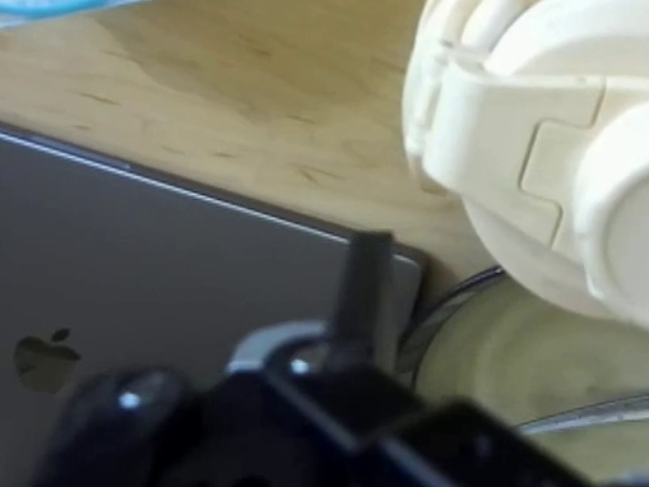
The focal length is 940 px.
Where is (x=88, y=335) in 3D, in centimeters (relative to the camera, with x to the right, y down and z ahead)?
(-11.9, 4.6, 51.2)

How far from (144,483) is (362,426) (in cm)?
2.2

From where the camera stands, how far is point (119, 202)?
47.4 cm

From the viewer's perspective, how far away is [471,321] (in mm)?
442

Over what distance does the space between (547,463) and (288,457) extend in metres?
0.04

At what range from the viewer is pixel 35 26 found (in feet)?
1.52

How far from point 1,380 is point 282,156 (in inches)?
8.08

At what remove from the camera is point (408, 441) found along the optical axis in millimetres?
94

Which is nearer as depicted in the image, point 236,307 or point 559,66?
point 559,66

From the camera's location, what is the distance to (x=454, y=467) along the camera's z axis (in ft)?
0.29

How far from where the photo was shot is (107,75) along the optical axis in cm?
46.3

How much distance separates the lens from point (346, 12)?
16.41 inches

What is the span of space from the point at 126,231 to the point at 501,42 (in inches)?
12.92

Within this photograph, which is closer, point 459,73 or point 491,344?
point 459,73

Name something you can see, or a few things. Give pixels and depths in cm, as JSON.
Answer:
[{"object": "tall cream-white cylindrical bottle", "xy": [634, 84], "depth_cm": 16.0}, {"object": "silvery utensil", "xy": [615, 411], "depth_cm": 44.6}]

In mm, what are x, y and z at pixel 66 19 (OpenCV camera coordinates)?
(-119, -106, 457)

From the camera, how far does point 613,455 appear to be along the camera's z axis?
1.520ft

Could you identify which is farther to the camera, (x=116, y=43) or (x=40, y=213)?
(x=40, y=213)
